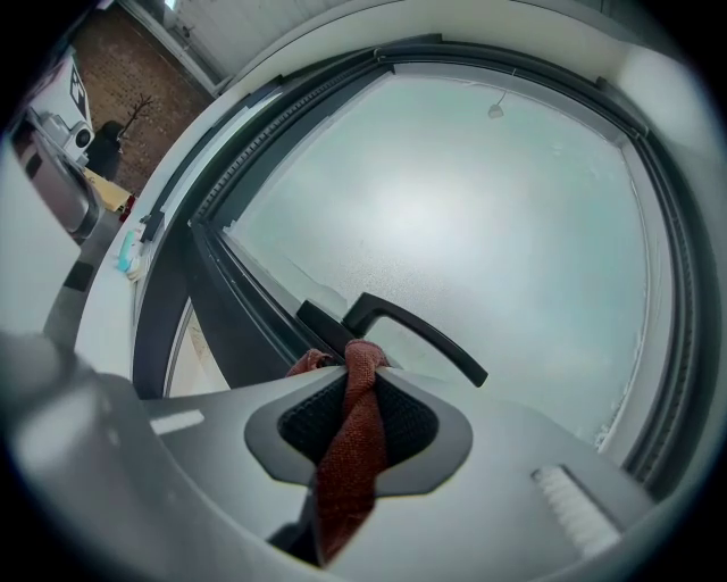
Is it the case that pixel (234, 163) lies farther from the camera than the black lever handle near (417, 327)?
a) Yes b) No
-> a
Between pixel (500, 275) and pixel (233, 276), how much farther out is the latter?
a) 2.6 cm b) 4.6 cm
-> a
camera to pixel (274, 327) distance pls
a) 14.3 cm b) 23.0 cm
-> a
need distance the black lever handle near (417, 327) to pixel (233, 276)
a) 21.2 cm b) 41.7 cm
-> a
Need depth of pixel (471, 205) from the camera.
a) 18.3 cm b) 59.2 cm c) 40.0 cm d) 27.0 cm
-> a
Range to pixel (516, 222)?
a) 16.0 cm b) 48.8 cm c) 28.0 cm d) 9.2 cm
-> a
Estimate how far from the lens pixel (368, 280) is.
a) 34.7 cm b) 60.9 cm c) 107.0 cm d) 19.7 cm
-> d
